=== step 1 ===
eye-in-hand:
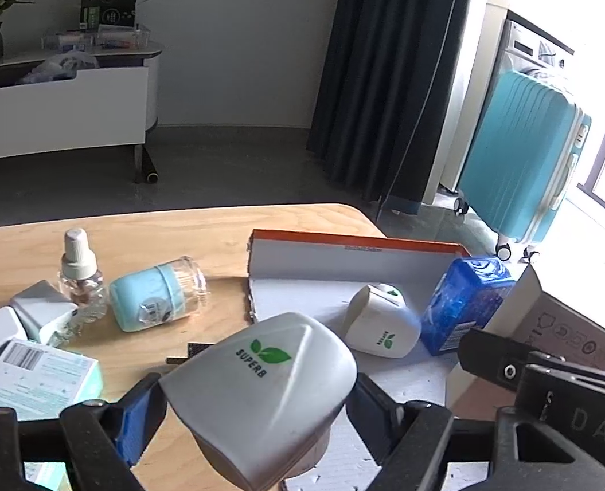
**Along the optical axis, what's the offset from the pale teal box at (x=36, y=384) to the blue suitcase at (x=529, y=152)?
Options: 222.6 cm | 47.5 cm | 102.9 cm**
102.9 cm

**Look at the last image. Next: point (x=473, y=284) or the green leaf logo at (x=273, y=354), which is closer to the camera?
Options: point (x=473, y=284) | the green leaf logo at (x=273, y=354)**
the green leaf logo at (x=273, y=354)

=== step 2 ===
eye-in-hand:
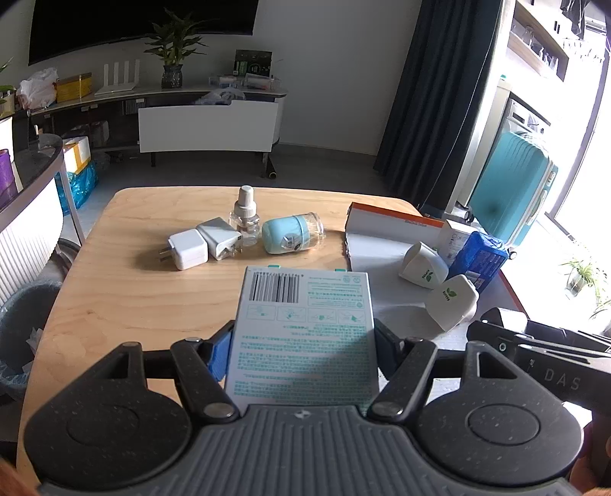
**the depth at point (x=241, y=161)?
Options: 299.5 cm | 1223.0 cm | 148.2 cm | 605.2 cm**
148.2 cm

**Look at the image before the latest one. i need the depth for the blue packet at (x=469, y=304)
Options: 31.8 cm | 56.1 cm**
31.8 cm

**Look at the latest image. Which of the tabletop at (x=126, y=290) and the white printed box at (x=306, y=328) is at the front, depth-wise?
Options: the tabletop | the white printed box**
the white printed box

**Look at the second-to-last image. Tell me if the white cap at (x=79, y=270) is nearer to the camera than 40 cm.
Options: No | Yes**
Yes

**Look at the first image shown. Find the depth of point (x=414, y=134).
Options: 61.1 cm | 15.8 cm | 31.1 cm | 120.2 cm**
120.2 cm

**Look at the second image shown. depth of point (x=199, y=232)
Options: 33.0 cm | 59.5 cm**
33.0 cm

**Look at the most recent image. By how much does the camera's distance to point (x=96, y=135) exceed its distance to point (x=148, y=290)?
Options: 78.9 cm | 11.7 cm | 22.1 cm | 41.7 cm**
78.9 cm

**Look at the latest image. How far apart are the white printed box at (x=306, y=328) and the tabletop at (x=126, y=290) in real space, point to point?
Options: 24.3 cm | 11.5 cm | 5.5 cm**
24.3 cm

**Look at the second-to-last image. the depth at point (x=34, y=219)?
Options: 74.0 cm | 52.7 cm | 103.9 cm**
103.9 cm

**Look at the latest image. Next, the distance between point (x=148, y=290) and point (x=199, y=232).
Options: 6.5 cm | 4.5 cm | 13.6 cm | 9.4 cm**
9.4 cm

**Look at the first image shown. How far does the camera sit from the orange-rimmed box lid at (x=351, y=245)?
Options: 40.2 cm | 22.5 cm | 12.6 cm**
40.2 cm

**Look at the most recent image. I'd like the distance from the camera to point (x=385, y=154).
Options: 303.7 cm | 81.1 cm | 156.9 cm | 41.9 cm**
156.9 cm

